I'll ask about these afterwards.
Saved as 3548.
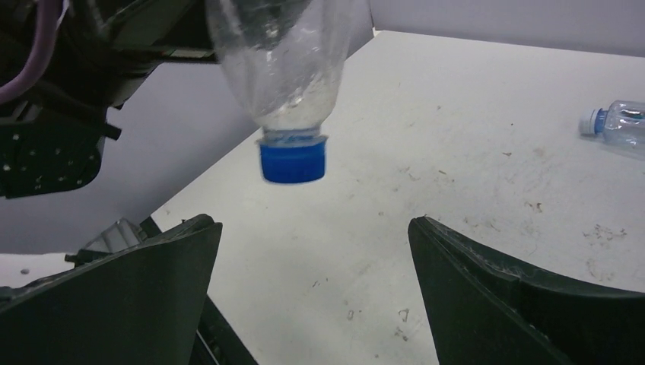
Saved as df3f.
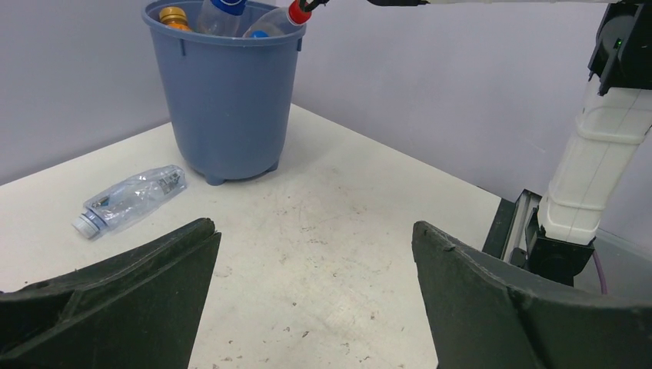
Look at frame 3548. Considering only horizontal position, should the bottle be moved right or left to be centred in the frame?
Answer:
left
